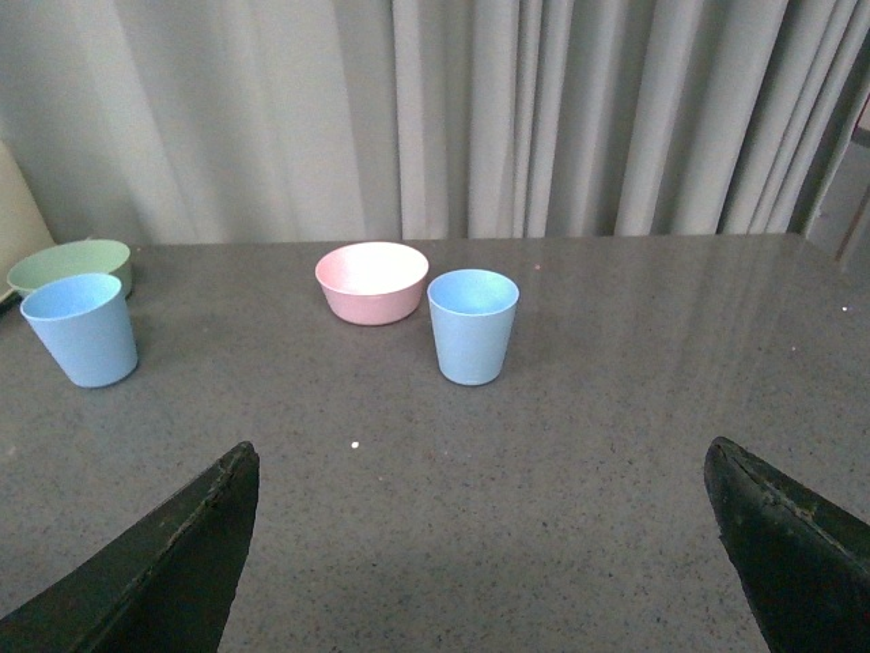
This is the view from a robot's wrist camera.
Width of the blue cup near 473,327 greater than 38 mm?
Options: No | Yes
Yes

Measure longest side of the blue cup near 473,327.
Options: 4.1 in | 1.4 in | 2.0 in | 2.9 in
4.1 in

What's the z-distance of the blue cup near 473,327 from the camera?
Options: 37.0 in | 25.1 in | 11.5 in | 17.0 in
17.0 in

